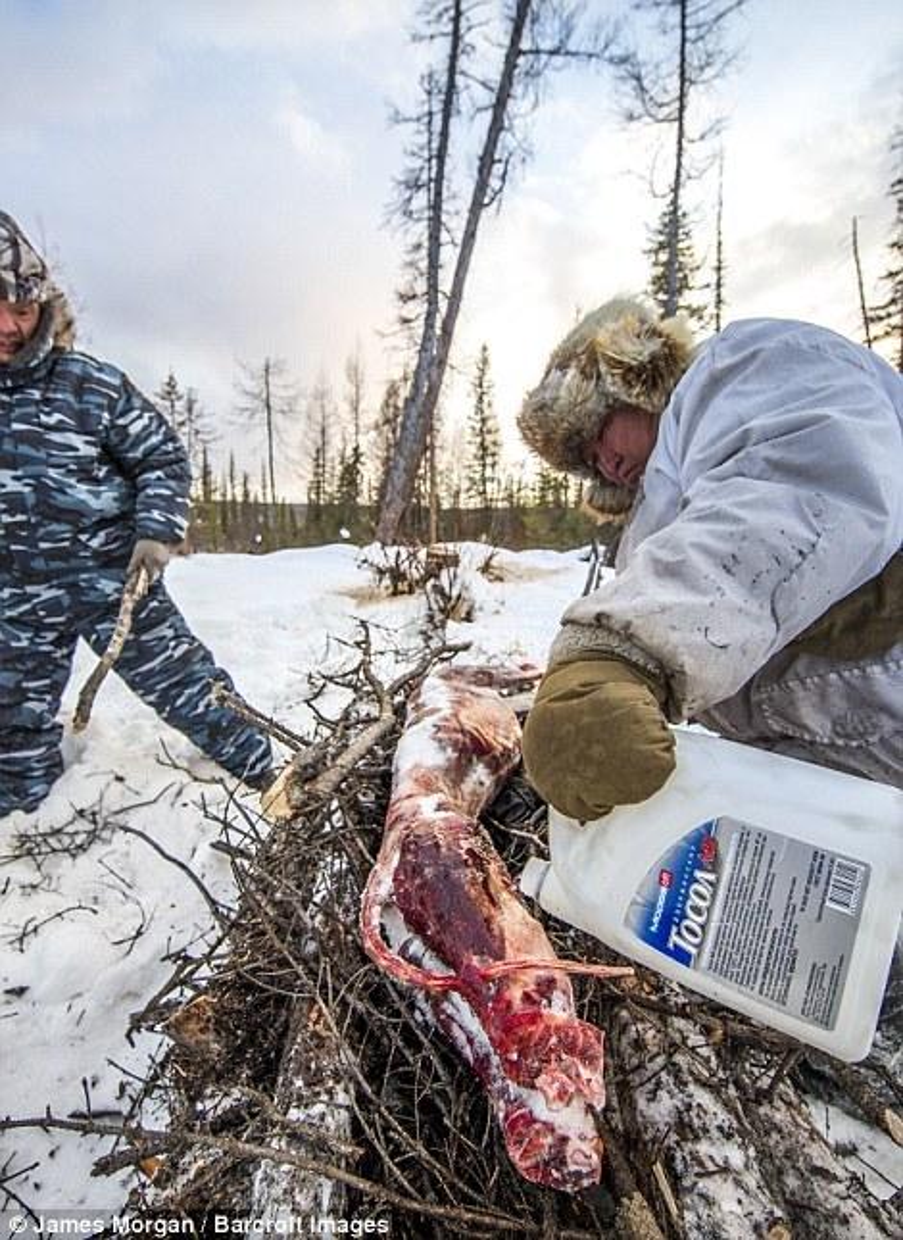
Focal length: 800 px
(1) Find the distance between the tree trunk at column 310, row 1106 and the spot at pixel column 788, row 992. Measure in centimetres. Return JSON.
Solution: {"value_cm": 59.4}
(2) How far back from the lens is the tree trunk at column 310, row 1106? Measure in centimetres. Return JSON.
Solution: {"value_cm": 99.9}
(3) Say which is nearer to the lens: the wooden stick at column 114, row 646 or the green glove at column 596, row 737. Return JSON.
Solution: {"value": "green glove"}
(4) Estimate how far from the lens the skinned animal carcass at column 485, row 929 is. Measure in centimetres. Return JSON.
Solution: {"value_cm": 101.4}
